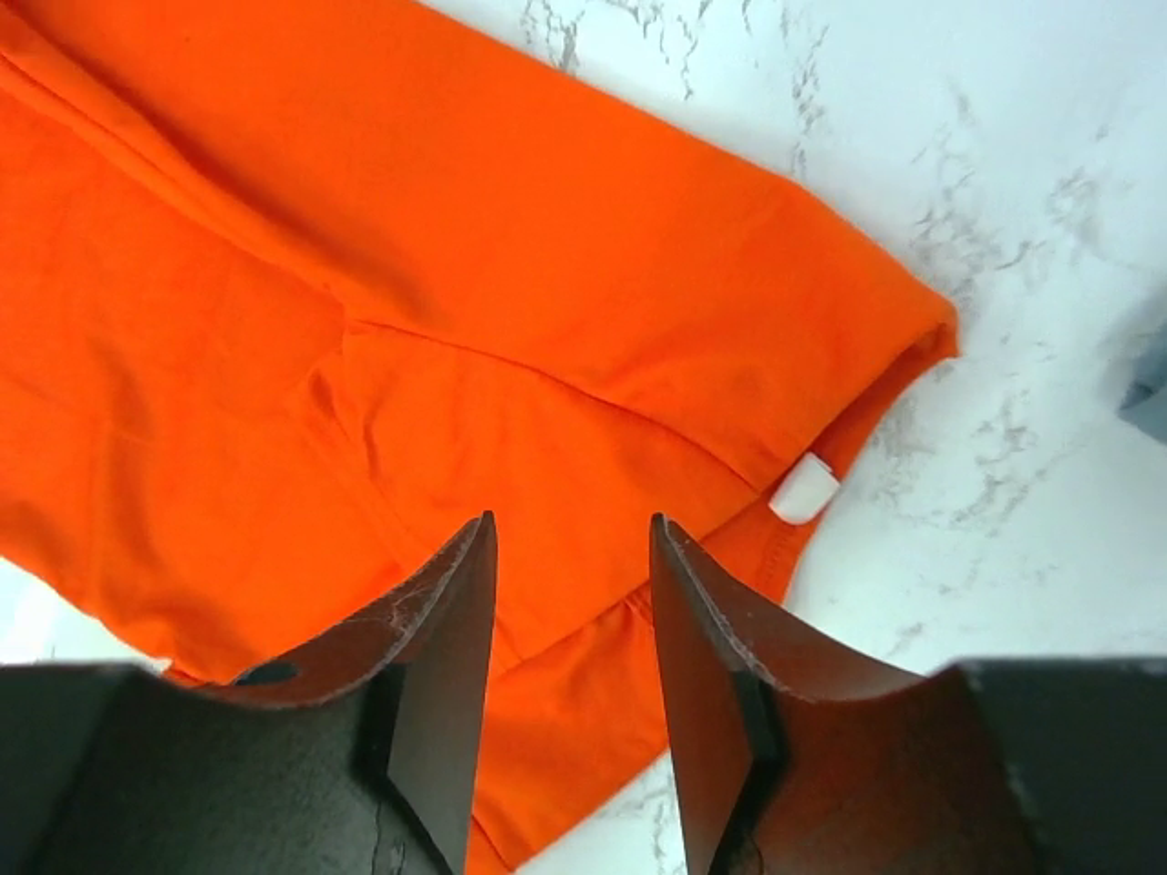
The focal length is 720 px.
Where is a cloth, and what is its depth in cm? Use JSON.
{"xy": [358, 281], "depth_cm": 29.0}
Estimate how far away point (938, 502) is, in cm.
27.7
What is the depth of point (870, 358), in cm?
26.5
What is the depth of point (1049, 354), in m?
0.266
